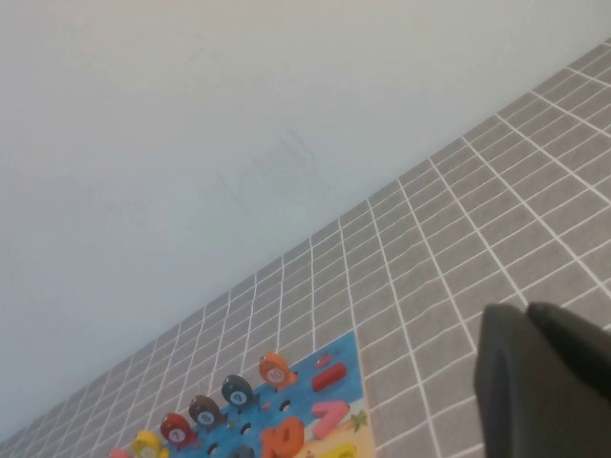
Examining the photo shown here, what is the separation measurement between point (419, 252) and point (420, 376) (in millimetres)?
180

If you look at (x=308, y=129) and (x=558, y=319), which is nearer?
(x=558, y=319)

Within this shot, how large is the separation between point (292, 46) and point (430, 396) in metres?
0.455

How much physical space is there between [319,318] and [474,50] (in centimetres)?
38.4

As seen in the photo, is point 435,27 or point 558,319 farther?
point 435,27

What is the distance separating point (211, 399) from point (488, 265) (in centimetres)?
29.2

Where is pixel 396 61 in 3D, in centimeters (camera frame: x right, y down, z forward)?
(12.1, -21.5, 71.3)

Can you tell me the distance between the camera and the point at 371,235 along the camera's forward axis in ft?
2.288

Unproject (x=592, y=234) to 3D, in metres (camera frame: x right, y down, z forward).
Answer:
(0.230, -0.001, 0.454)

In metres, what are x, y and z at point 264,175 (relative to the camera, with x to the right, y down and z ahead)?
(-0.044, -0.082, 0.766)

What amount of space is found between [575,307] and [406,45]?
1.373 feet

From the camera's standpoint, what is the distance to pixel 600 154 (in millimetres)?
535

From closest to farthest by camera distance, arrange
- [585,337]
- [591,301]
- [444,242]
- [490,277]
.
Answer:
[585,337] → [591,301] → [490,277] → [444,242]

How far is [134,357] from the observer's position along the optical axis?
87.2 centimetres

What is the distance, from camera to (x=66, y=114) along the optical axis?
71.8 centimetres

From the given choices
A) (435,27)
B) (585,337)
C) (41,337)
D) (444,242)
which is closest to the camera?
(585,337)

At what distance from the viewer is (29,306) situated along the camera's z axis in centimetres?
83.3

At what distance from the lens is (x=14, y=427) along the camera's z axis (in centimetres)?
91.9

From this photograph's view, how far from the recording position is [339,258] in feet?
2.310

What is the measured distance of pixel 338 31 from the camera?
2.277 feet

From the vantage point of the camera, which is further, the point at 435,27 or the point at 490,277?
the point at 435,27

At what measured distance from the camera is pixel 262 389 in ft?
1.859

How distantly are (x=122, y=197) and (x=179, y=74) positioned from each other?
0.597 ft
